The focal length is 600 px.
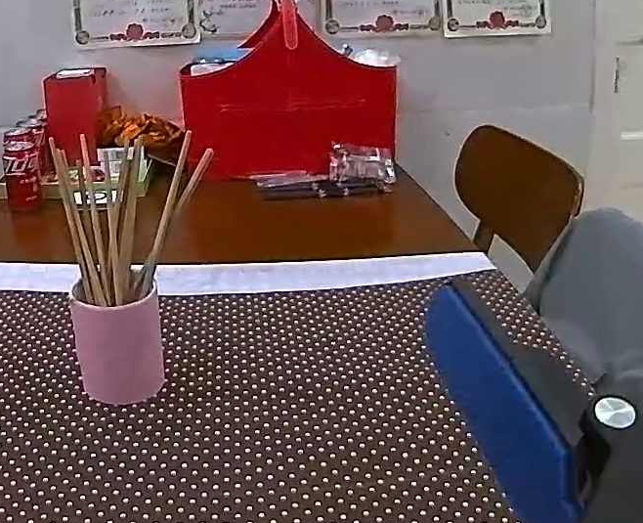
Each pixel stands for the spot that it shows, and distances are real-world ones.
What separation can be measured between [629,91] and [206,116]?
120.4cm

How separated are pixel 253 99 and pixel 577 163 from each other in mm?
900

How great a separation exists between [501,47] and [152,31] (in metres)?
0.805

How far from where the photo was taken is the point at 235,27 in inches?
47.33

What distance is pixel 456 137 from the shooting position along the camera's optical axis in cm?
138.6

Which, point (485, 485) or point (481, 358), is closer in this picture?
point (481, 358)

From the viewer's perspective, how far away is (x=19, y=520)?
39.3cm

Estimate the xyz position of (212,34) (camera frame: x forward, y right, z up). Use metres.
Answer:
(1.201, -0.225, 0.480)

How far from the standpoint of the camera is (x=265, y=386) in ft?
1.903

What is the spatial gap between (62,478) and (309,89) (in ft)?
2.721

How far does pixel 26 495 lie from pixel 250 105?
827mm

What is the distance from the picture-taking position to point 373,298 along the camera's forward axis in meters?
0.735

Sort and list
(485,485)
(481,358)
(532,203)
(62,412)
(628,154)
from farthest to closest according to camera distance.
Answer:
(628,154)
(532,203)
(62,412)
(485,485)
(481,358)

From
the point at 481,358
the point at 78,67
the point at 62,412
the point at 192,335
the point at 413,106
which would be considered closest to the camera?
the point at 481,358

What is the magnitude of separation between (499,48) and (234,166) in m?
0.690

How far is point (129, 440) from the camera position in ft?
1.628

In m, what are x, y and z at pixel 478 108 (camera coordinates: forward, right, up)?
(1.365, 0.380, 0.341)

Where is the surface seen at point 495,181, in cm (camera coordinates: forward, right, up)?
(113.7, 34.2, 14.0)

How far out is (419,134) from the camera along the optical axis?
53.88 inches

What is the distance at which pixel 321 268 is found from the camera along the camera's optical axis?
80.3cm

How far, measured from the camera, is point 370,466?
48.3 cm

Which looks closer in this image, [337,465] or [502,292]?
[337,465]

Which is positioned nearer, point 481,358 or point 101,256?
point 481,358
